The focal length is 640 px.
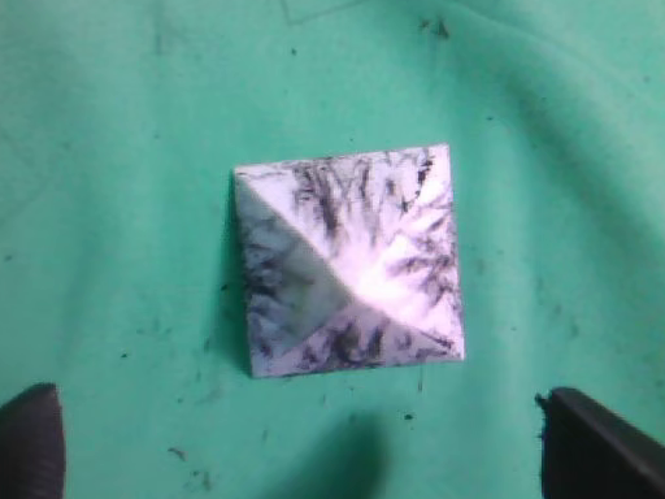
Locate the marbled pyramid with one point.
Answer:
(348, 263)

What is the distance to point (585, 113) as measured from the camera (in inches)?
7.74

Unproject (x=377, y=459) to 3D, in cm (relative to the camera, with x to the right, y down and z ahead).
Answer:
(1.3, 6.2, 19.2)

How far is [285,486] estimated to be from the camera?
0.632ft

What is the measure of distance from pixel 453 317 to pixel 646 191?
7.3 cm

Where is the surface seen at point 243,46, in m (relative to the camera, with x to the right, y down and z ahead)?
(-0.028, -0.063, 0.196)

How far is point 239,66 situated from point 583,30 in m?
0.105

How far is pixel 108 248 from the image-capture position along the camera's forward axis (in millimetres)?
195

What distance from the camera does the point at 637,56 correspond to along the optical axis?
0.197 metres

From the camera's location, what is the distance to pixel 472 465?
0.645 feet

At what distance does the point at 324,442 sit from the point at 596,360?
3.36 inches

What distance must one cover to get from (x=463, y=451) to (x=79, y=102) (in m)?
0.159

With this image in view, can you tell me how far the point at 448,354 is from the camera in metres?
0.178

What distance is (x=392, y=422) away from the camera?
0.193m

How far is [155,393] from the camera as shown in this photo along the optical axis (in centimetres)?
19.3
